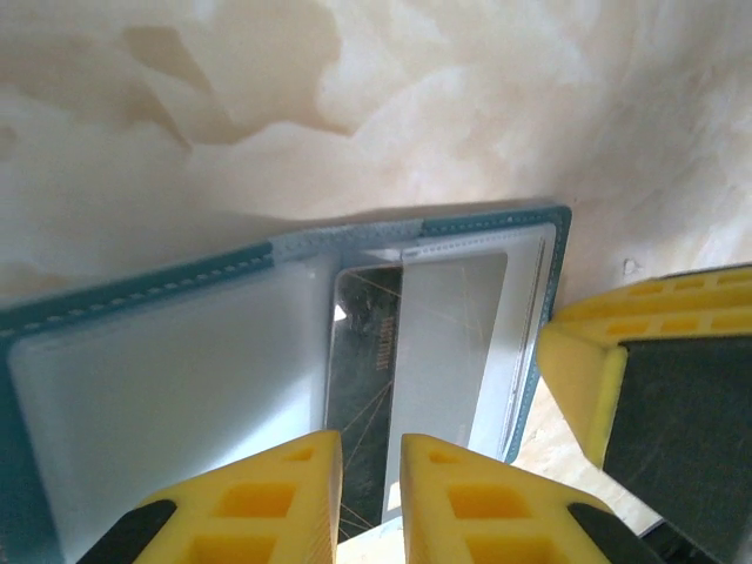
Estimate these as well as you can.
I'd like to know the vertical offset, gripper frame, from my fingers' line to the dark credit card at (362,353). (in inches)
Looks like 0.3 inches up.

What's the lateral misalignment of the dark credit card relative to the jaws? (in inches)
About 0.1 inches to the left.

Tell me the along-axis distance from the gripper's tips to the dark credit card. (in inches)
1.0 inches more.

